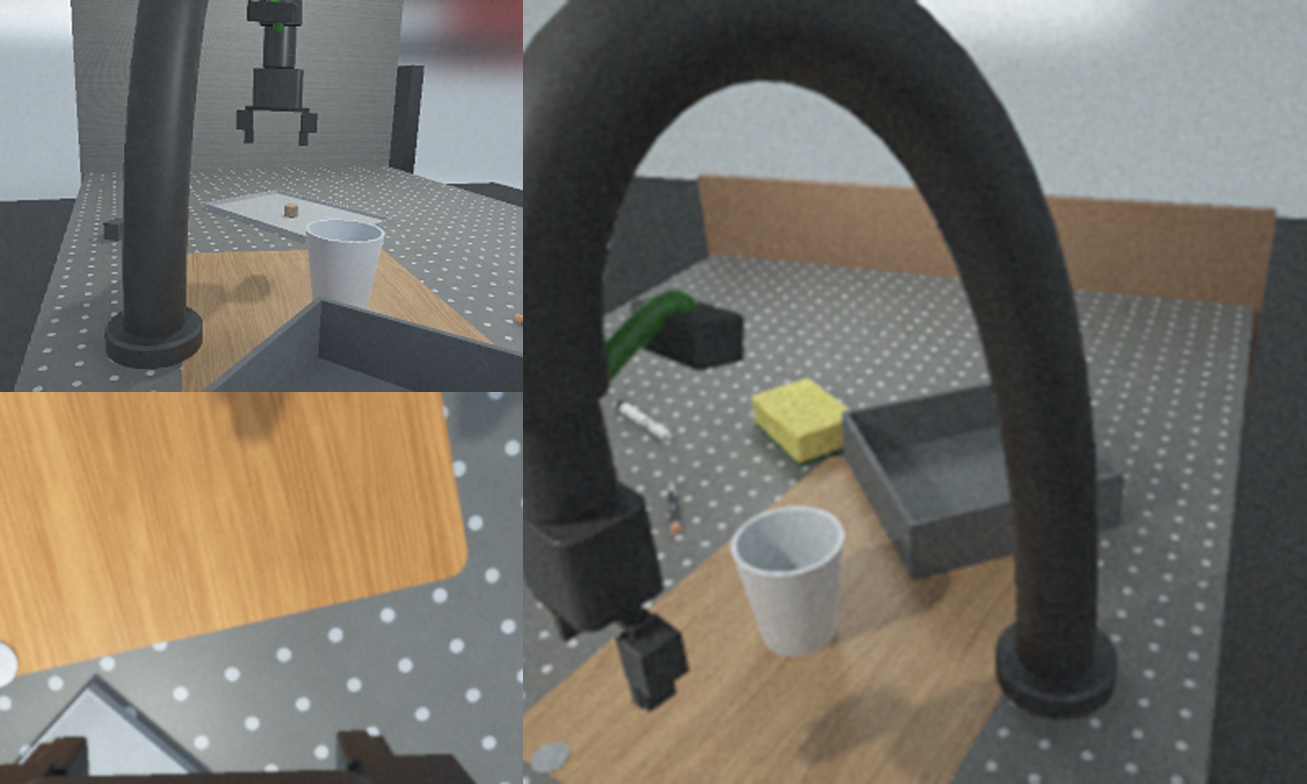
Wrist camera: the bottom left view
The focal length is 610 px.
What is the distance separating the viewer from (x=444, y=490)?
1.015 feet

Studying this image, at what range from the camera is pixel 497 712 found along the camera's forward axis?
0.327m

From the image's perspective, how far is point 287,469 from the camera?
0.306 metres

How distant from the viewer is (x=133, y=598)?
313 millimetres

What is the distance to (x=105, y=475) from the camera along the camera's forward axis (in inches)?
11.97

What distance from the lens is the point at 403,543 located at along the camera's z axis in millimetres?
313

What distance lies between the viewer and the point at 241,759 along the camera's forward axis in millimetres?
327

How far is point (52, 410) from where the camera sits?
29.9 centimetres

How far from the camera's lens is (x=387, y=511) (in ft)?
1.017
